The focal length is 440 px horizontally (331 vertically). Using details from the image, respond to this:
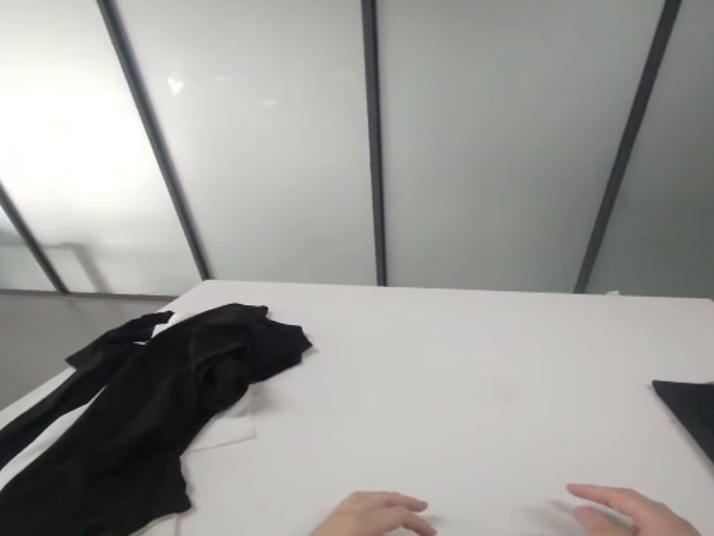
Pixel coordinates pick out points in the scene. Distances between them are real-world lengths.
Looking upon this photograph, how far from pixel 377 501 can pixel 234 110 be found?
210.3 centimetres

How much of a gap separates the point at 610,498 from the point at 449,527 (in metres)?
0.168

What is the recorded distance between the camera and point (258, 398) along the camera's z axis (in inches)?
25.52

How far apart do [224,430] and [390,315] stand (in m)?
0.478

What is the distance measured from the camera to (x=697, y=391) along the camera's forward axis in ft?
1.945

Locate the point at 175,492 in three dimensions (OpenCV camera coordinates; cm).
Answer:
(-20.5, 33.5, 45.1)

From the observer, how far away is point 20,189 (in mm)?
2593

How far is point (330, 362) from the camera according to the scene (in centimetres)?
73.1

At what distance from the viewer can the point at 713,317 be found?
2.811 feet

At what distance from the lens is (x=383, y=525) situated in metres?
0.329

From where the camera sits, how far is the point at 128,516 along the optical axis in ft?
1.382

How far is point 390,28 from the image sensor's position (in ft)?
5.944

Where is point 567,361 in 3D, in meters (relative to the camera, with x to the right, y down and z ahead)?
(0.357, 0.210, 0.688)

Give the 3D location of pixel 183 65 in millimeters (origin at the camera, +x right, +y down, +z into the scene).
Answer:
(-668, -1014, 2024)

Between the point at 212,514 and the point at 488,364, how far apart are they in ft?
1.575

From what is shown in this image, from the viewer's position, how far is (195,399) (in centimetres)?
57.6
